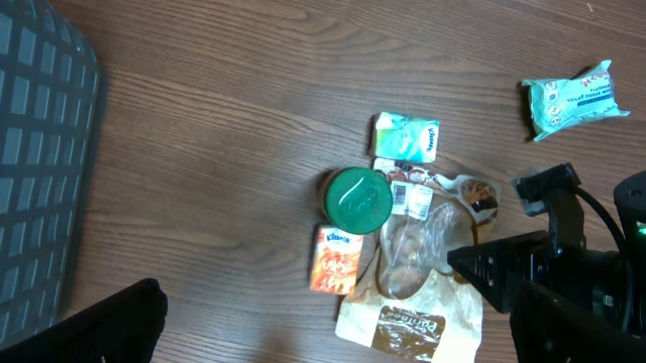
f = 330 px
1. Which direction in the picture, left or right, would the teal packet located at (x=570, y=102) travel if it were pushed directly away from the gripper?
right
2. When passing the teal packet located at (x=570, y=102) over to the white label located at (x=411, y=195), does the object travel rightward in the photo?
no
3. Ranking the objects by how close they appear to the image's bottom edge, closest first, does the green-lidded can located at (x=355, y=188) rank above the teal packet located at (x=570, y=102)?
yes
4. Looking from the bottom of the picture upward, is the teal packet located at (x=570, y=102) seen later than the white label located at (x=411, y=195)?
yes
